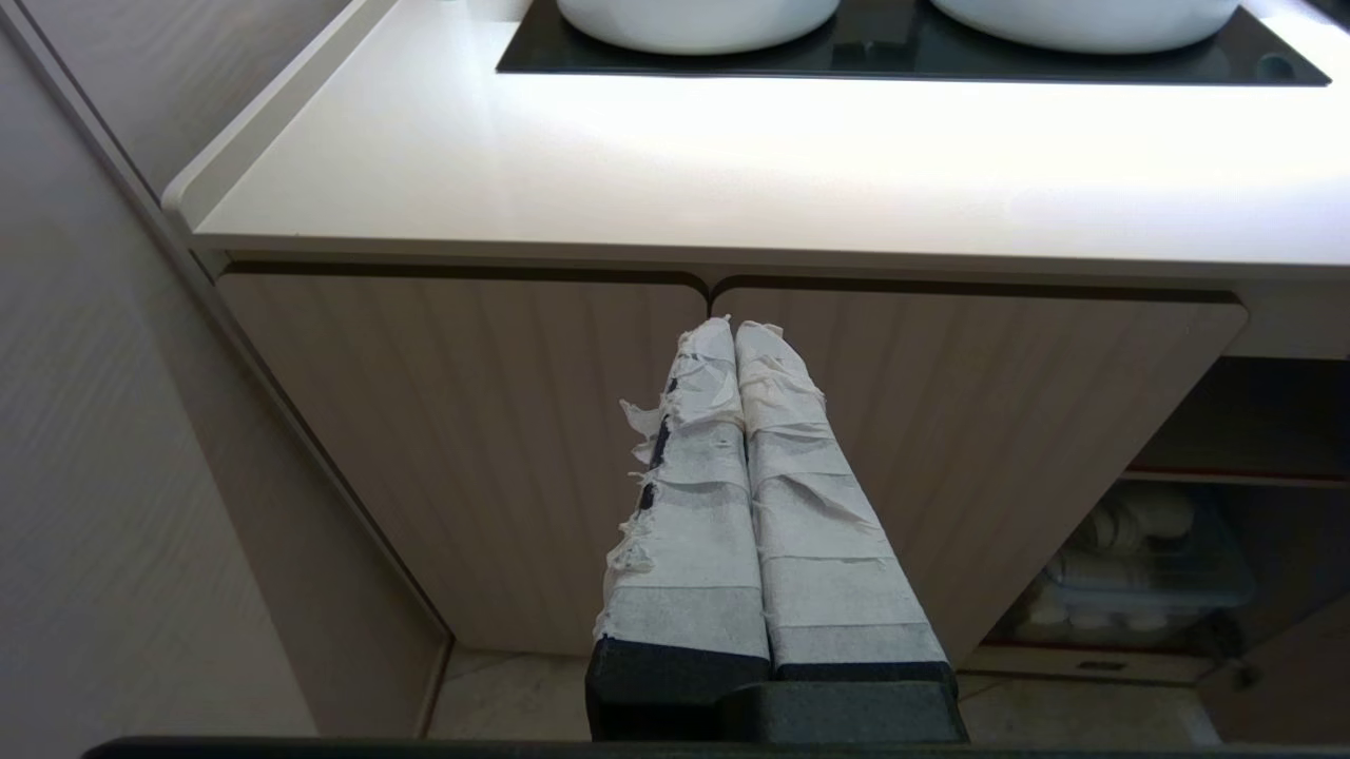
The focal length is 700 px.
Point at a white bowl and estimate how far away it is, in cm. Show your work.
Position in the image: (658, 30)
Edge pixels: (577, 27), (815, 27)
Span in pixels = 815 - 577 = 238 px
Actual span: about 25.5 cm
Depth = focal length * actual span / span in pixels = 700 * 25.5 / 238 = 75.0 cm
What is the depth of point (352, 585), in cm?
92.0
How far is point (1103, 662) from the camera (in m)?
1.13
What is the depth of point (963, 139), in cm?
61.4
